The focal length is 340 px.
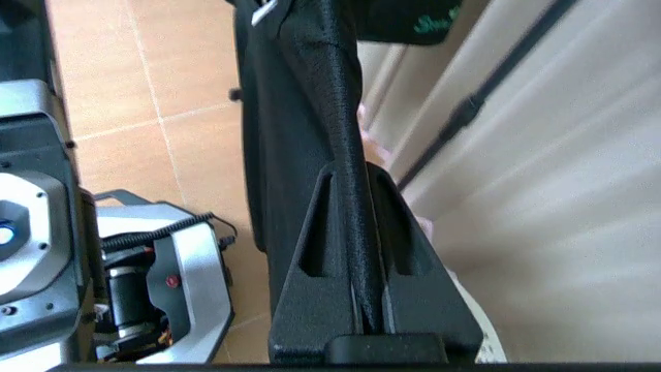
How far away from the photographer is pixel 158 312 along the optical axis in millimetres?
836

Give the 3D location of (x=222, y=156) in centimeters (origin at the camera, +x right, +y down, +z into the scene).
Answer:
(-40.2, -11.9, 125.6)

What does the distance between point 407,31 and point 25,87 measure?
25.64 inches

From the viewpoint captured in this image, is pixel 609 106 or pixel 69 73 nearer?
pixel 609 106

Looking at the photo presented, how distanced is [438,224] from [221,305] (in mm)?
800

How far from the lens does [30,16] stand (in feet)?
1.43

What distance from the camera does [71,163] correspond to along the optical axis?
409 mm

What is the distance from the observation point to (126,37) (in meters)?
1.36

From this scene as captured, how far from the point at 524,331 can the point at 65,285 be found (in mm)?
1108

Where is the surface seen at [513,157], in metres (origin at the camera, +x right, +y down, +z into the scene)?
(0.466, -0.077, 0.829)

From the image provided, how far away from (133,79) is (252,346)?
1.10 meters

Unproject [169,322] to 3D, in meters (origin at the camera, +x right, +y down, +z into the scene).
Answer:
(-0.387, 0.329, 0.804)

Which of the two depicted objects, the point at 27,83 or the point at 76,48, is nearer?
the point at 27,83

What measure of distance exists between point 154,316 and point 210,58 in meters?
1.05

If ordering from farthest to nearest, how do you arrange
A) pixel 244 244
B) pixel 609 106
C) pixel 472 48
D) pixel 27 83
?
pixel 244 244 > pixel 472 48 > pixel 609 106 > pixel 27 83

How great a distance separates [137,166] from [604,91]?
1.31m

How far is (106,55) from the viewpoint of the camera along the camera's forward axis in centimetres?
130.8

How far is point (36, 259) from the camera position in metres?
0.34

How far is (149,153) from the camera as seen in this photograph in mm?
1201

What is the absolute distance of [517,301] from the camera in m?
0.95

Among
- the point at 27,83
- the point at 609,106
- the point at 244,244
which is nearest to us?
the point at 27,83

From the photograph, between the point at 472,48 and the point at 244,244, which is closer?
the point at 472,48

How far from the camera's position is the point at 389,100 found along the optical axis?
1.23m
